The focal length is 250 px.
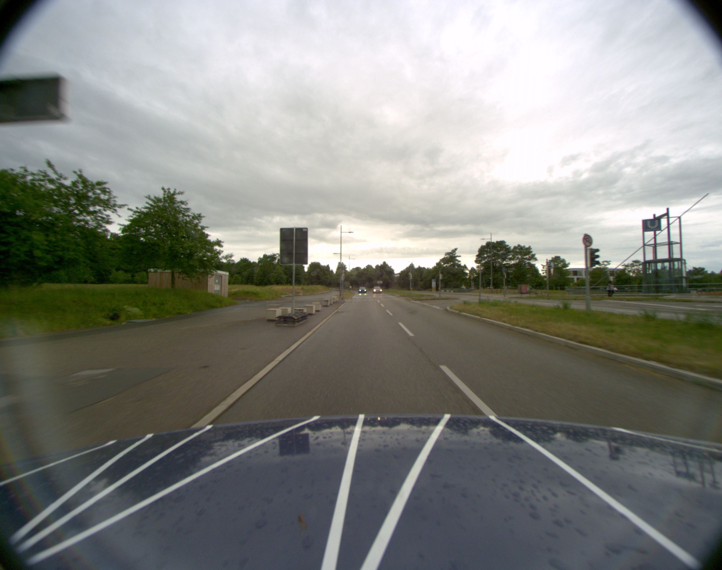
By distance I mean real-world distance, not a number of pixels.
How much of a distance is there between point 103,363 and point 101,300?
8514 mm

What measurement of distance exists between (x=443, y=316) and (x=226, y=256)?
1440cm

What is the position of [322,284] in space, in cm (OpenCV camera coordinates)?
(-1103, -106, 7015)

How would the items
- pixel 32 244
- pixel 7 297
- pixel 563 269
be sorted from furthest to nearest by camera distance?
pixel 563 269
pixel 32 244
pixel 7 297

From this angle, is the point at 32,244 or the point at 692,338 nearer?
the point at 692,338

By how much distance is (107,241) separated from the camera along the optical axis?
40.7 ft

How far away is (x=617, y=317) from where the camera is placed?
40.9 ft

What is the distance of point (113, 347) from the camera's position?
22.5ft

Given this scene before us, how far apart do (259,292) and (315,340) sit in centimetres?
2018

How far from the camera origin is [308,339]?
8.24m

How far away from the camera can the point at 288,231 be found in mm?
10940

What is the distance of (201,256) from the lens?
16.2 m

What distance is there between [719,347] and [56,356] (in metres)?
15.0

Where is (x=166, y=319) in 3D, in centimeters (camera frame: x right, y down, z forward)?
(-971, 155, 1260)

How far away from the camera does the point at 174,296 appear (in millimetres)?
15516

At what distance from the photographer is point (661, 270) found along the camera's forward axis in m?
33.4

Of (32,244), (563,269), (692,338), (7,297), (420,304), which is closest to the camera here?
(692,338)

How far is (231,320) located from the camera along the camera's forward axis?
12309 millimetres

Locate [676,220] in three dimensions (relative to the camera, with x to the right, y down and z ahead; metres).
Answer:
(42.15, -9.06, 34.03)

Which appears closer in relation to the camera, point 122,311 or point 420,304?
point 122,311

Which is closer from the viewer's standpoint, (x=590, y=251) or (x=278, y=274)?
(x=590, y=251)

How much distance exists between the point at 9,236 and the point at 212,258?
24.8 ft

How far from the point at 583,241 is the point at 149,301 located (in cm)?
2103
